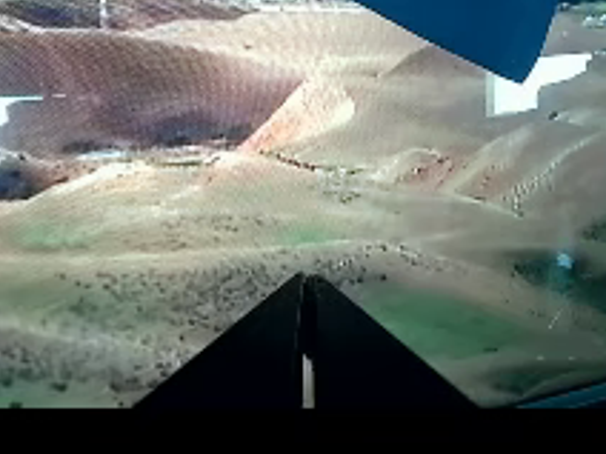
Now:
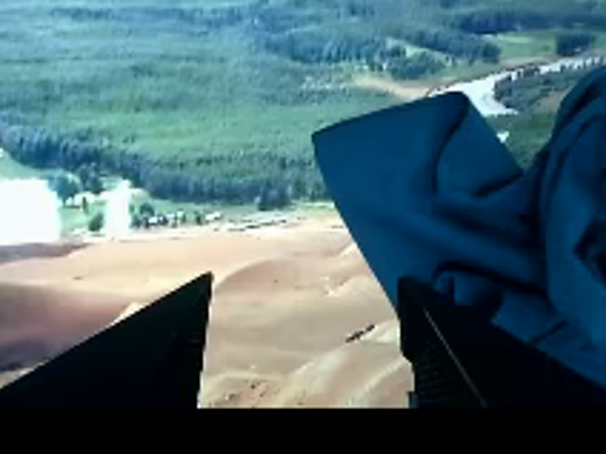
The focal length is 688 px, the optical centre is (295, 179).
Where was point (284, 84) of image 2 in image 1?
out of view
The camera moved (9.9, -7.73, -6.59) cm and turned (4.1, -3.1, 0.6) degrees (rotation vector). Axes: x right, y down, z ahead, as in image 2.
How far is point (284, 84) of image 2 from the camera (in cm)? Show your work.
In image 1: out of view, so can't triangulate
Estimated depth ≈ 40.0 cm
